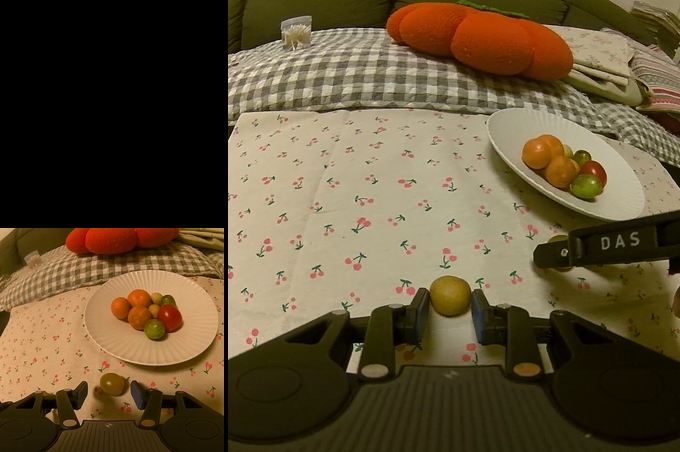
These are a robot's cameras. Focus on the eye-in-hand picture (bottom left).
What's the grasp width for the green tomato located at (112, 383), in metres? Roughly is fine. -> 0.03 m
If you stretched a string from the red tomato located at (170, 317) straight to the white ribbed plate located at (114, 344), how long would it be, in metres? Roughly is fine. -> 0.09 m
